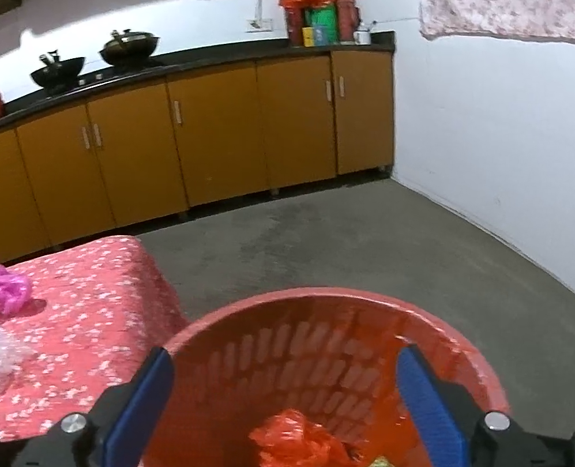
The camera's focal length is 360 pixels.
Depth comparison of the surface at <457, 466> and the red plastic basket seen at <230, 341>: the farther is the red plastic basket seen at <230, 341>.
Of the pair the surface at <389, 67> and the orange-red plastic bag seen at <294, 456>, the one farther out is the surface at <389, 67>.
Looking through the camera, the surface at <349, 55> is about 158.5 cm away.
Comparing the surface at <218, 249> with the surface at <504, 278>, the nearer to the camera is the surface at <504, 278>.
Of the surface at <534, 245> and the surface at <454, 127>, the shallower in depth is the surface at <534, 245>.
